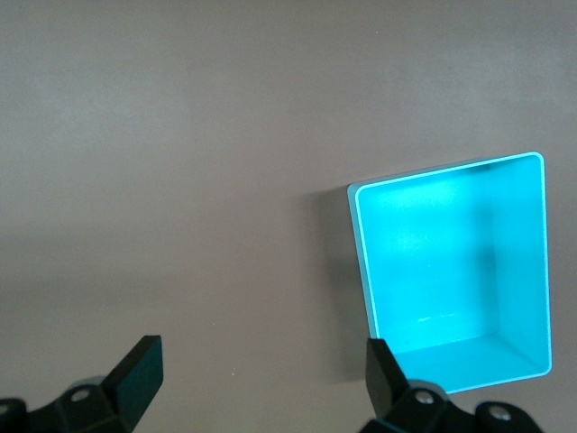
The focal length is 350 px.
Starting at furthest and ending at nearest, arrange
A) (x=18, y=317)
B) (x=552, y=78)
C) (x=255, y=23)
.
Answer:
(x=18, y=317) > (x=552, y=78) > (x=255, y=23)

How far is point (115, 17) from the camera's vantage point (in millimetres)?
470

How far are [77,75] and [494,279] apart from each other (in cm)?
71.0

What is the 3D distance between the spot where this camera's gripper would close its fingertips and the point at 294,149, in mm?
388

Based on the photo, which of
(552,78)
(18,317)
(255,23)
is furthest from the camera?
(18,317)

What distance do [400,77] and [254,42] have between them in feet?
0.70

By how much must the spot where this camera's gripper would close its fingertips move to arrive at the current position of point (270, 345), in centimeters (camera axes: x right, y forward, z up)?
(-2.4, 41.6, -15.2)

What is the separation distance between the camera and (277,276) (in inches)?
21.87

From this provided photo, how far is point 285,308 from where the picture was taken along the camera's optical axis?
567 millimetres

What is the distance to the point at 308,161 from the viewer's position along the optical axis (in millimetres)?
521

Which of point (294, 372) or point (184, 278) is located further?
point (294, 372)

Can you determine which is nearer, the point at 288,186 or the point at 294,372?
the point at 288,186

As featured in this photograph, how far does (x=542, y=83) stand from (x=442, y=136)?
16.5 centimetres

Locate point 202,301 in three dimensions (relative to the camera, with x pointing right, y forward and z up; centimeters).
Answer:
(-14.2, 55.9, -13.4)

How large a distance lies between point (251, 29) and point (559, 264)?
611 mm

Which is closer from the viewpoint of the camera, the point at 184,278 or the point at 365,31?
the point at 365,31

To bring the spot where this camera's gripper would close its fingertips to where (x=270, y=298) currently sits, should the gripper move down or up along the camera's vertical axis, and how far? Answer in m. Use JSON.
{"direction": "down", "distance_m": 0.069}

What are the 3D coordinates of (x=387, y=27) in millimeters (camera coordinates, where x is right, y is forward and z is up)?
(136, 488, 268)

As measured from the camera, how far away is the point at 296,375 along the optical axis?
59.4cm

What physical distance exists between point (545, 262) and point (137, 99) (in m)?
0.61

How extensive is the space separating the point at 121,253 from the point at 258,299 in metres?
0.22

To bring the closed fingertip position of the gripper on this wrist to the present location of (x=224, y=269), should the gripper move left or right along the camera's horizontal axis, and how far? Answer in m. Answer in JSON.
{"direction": "left", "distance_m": 0.094}

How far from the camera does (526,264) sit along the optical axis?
50.5cm

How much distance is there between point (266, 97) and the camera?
1.640 feet

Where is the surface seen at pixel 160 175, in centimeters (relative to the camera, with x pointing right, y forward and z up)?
(-19.2, 51.6, 6.3)

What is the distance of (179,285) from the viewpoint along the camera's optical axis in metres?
0.55

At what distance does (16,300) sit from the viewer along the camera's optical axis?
545 mm
